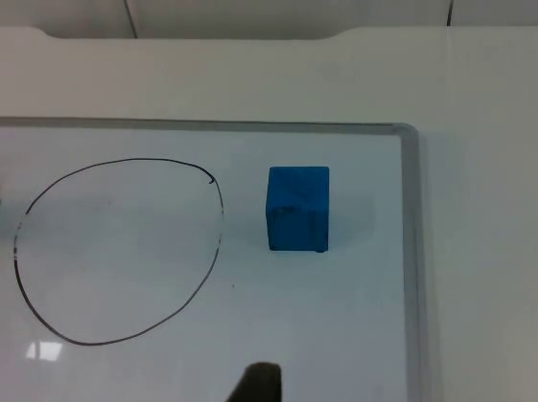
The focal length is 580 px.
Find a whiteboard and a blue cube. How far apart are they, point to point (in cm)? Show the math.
Whiteboard: pixel (120, 241), depth ≈ 50.1 cm
Blue cube: pixel (297, 196), depth ≈ 45.4 cm
Gap across the image ≈ 15.6 cm
Depth gap = 50.1 − 45.4 = 4.7 cm
Distance = √(gap across the image² + depth gap²) = √(15.6² + 4.7²) = 16.3 cm
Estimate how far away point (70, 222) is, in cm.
51.8
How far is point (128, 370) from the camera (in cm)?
41.9
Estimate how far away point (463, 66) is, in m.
0.657
